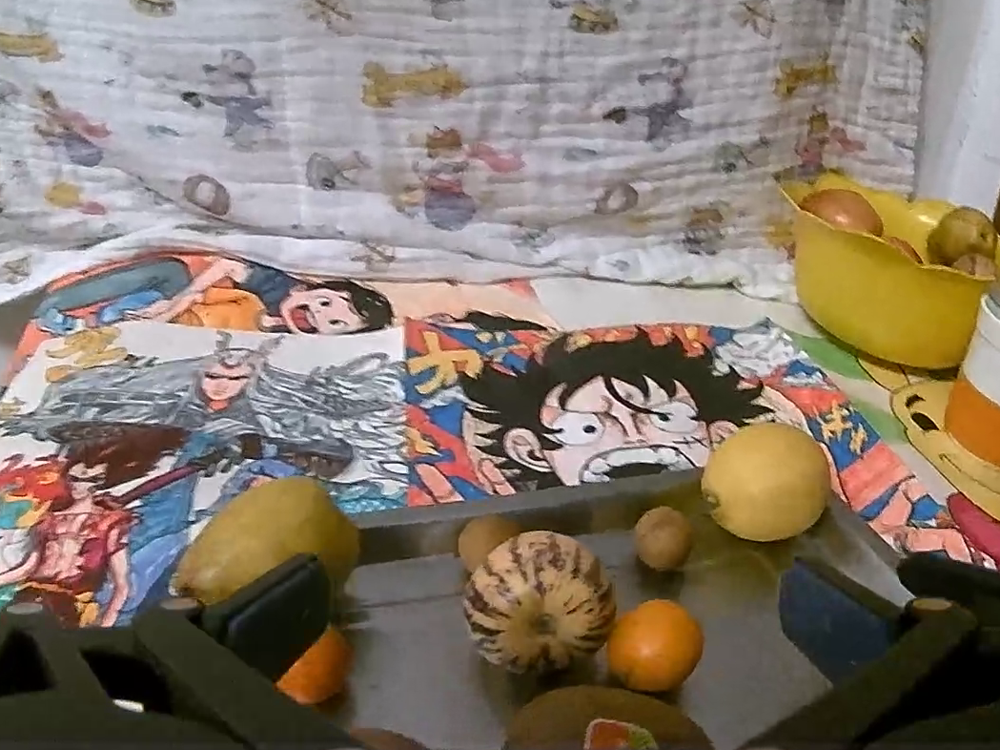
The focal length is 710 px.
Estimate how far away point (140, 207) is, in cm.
45.7
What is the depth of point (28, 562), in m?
0.239
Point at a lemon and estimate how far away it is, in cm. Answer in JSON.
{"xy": [767, 475], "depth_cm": 30.2}
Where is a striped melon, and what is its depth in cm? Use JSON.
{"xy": [540, 604], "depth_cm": 22.8}
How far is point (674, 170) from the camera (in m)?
0.530
